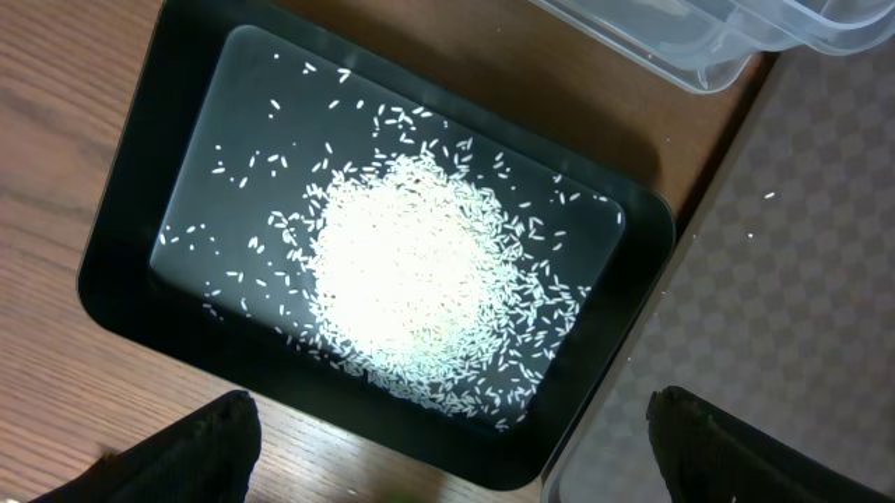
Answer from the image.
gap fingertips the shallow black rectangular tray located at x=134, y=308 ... 24.3 centimetres
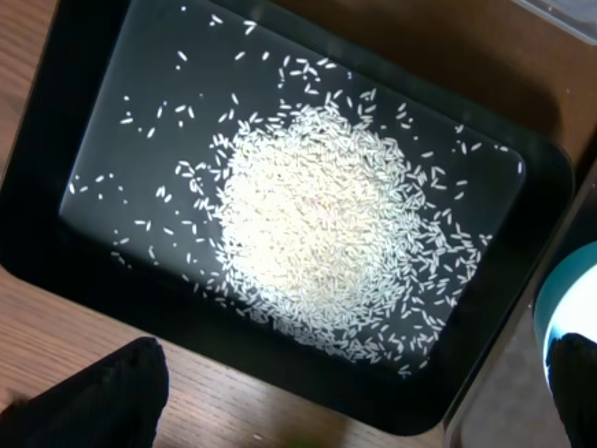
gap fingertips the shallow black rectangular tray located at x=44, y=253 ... 24.5 centimetres
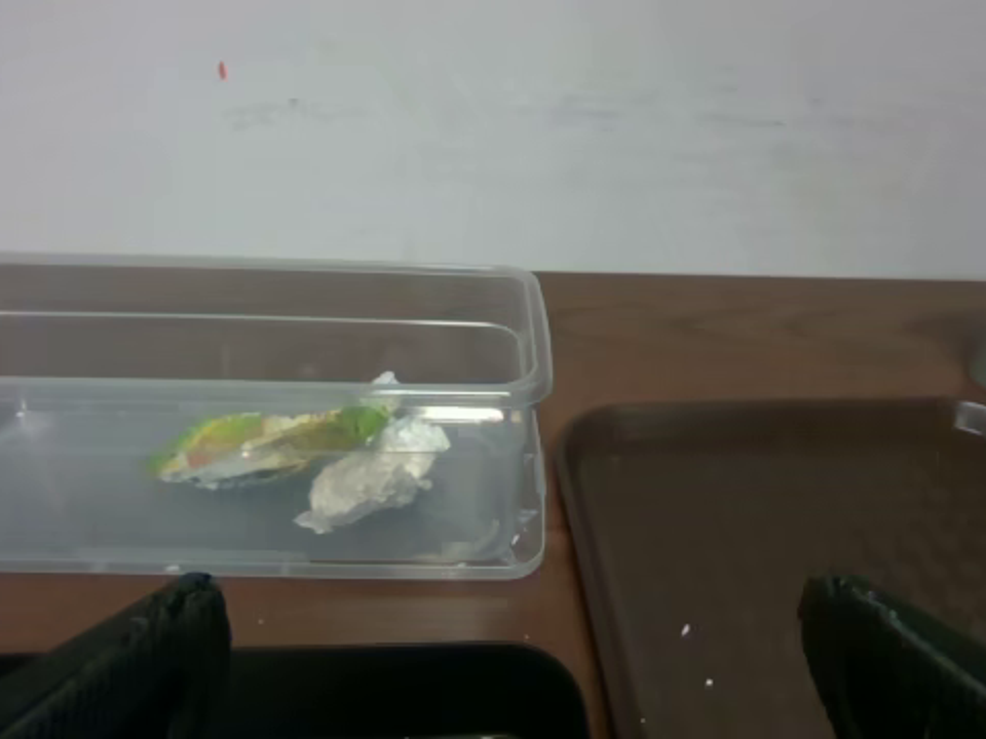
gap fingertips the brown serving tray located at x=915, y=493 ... 35.2 centimetres
